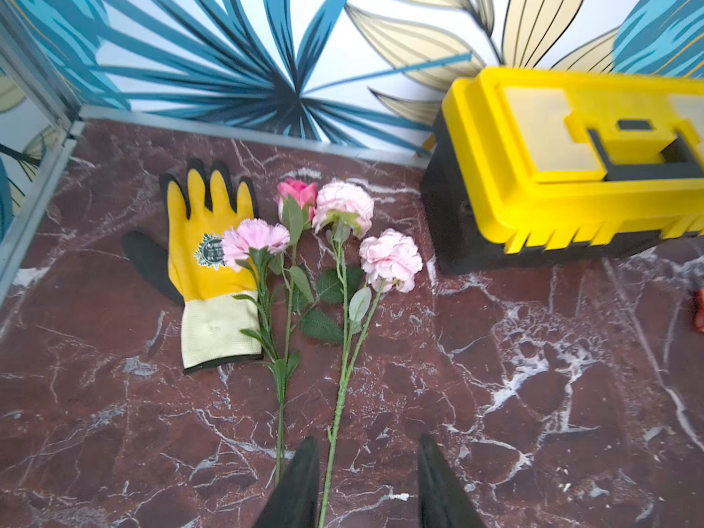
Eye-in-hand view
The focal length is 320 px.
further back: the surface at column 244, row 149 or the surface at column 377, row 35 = the surface at column 244, row 149
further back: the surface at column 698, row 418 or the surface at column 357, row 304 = the surface at column 698, row 418
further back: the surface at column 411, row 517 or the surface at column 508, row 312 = the surface at column 508, row 312
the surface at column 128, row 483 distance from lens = 29.7 cm
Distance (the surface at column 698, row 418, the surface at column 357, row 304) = 48.5 cm
